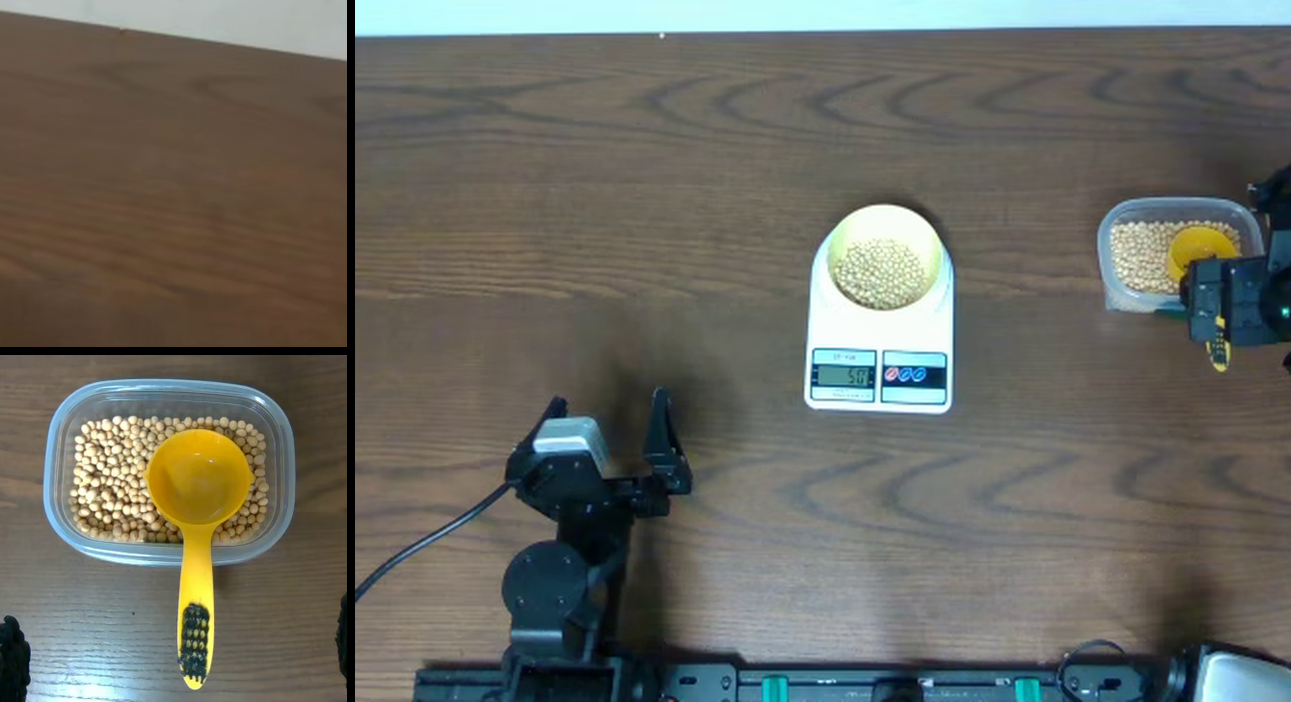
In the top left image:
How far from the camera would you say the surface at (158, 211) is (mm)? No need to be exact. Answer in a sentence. Looking through the camera, the surface at (158, 211) is about 378 mm away.
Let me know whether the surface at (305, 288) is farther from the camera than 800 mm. Nope.
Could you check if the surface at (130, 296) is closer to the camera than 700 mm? Yep.
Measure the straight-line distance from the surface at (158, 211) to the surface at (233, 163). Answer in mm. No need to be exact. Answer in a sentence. The vector from the surface at (158, 211) to the surface at (233, 163) has a length of 85 mm.
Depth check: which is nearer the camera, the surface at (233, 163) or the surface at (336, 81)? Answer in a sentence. Looking at the surface at (233, 163) and the surface at (336, 81), the camera sits closer to the surface at (233, 163).
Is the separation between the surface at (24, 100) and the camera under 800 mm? Yep.
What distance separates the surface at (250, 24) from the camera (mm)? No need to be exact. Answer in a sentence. From the viewpoint of this photo, the surface at (250, 24) is 599 mm away.
